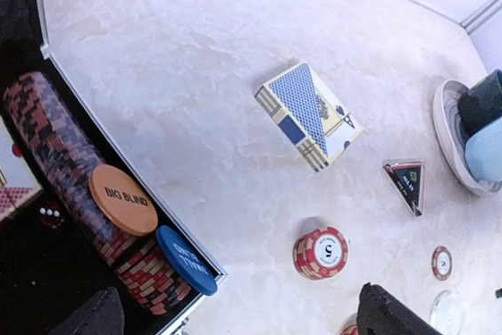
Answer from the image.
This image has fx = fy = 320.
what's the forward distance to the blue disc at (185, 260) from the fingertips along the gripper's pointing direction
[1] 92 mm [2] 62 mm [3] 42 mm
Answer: 2
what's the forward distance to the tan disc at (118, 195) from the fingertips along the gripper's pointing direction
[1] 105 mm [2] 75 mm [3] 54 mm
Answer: 2
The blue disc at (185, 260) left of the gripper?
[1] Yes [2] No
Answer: 1
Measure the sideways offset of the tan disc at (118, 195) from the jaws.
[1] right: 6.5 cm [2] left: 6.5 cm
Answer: 2
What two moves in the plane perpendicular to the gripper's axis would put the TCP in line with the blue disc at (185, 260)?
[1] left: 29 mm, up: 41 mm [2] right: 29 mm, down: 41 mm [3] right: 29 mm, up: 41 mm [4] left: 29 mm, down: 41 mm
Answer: 4
